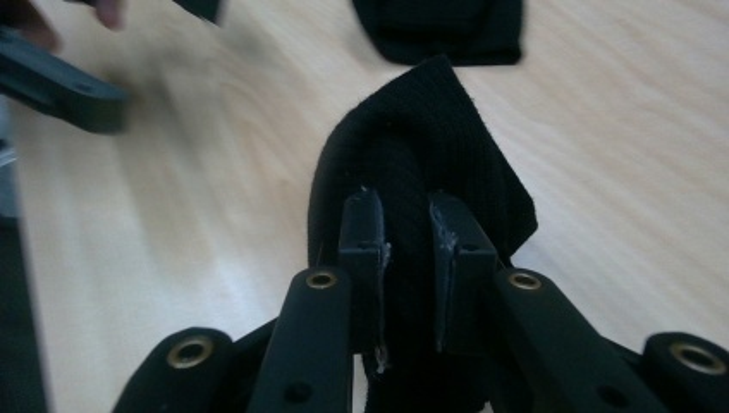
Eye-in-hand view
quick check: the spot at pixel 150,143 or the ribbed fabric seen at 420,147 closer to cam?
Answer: The ribbed fabric seen at 420,147
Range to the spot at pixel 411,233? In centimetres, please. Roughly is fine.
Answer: Roughly 9 centimetres
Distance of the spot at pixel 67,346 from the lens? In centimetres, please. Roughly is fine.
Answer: Roughly 16 centimetres
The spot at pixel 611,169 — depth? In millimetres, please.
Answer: Roughly 179 millimetres
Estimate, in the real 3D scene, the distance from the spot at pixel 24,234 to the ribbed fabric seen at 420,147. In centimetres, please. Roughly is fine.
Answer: Roughly 21 centimetres
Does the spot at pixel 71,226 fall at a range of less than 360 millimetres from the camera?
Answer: Yes
